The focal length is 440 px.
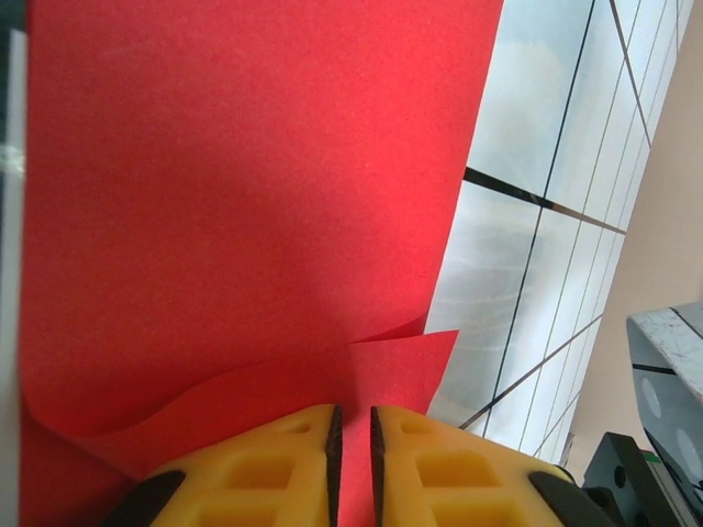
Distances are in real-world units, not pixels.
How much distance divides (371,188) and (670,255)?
0.600 m

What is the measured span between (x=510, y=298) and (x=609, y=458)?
0.238 feet

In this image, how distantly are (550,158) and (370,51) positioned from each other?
0.139 metres

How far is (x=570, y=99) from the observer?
19.3 cm

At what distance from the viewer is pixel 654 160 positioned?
1.763 ft

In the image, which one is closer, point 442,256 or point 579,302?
point 442,256

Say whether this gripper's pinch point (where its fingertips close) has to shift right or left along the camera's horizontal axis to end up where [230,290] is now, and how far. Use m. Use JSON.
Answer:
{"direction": "left", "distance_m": 0.020}

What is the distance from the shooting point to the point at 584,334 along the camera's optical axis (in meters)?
0.439

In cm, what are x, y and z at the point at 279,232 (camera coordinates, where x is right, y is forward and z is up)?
(-1.2, 7.4, 0.6)

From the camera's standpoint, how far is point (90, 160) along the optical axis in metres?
0.049

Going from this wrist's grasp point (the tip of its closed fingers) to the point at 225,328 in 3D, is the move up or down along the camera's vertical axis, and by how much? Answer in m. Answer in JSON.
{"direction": "up", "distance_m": 0.024}

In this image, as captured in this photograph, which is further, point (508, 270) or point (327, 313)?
point (508, 270)

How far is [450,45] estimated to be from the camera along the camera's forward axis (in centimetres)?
10.0

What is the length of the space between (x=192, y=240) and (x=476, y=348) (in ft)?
0.456

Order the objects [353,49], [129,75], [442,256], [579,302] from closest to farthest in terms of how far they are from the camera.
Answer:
1. [129,75]
2. [353,49]
3. [442,256]
4. [579,302]

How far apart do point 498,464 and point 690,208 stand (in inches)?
24.20

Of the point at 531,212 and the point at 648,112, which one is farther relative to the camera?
the point at 648,112

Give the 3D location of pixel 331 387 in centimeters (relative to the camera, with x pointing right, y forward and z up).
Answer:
(-0.4, 9.5, -2.6)

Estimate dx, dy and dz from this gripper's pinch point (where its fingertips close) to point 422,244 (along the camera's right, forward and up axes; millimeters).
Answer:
(18, 20, 40)

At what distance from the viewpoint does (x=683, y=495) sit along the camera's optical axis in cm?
12.9

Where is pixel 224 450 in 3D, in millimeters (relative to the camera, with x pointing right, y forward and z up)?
(-20, 70, -30)

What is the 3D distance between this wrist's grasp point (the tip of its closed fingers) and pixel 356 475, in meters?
0.029

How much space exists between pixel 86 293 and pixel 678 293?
65.9 cm

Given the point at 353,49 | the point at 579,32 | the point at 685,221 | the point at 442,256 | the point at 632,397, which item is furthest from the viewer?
the point at 632,397

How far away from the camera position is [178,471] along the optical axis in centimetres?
6.4

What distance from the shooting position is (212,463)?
6.6cm

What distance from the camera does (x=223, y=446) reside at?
71 mm
